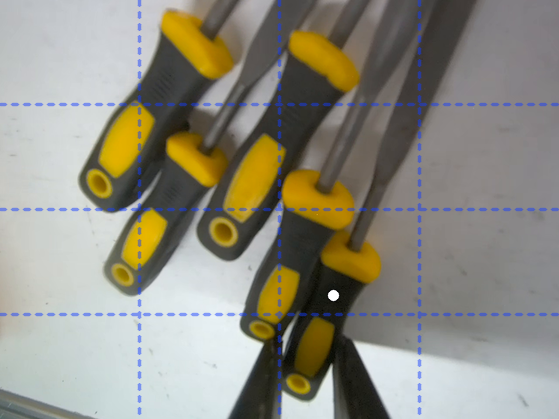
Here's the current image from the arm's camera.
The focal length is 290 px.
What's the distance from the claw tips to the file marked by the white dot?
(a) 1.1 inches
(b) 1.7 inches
(a) 1.1 inches
